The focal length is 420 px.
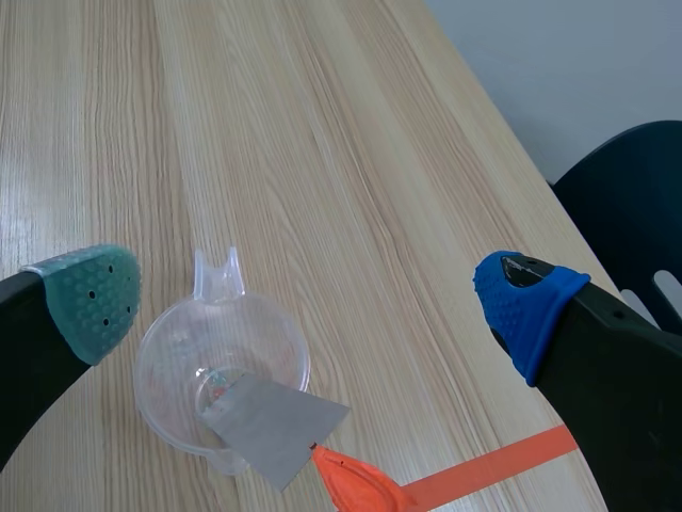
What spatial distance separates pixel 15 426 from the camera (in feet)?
0.249

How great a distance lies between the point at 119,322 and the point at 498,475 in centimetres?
31.2

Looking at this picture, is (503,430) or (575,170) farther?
(575,170)

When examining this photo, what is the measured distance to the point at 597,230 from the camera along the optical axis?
0.567 meters

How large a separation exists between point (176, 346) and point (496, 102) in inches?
35.59

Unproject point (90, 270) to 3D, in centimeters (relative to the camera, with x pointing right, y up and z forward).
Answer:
(-5.6, -0.4, 8.9)

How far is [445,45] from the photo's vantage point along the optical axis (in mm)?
605

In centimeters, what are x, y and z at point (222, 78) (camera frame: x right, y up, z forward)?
(-14.6, 20.4, 48.2)

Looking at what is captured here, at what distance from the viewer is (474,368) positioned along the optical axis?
1.163 ft

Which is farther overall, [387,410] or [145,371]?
[387,410]

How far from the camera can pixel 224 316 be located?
26.2 centimetres

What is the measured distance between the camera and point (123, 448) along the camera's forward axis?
0.913 ft

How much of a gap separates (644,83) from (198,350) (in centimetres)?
95.2

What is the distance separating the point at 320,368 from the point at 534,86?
0.823m

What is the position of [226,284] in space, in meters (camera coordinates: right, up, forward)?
(-0.076, -0.019, 0.261)

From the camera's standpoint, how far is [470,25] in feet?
2.655

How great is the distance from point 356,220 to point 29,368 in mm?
346

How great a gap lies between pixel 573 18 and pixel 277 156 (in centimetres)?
68.5

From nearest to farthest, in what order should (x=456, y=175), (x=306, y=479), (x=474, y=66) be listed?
(x=306, y=479) < (x=456, y=175) < (x=474, y=66)

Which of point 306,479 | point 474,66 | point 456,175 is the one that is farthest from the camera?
point 474,66

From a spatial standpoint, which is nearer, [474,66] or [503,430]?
[503,430]

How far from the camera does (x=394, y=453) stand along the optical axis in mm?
308

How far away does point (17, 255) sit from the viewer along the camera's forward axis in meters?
0.332
